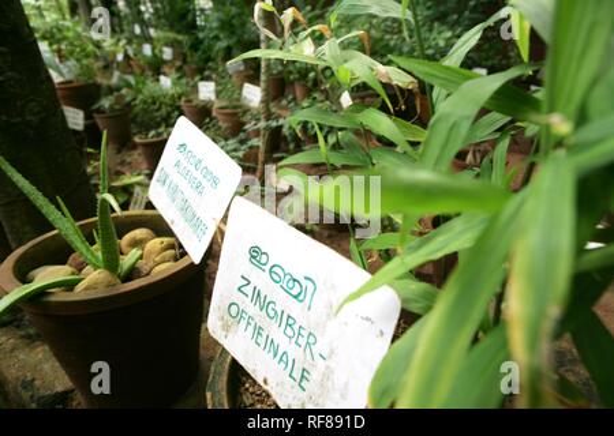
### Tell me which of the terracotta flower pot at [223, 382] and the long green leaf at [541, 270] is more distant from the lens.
The terracotta flower pot is the farther one.

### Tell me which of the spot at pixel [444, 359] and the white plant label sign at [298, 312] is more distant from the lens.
The white plant label sign at [298, 312] is the farther one.

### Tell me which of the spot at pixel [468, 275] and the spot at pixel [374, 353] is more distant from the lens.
The spot at pixel [374, 353] is the farther one.

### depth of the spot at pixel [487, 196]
Looks like 0.478 meters.

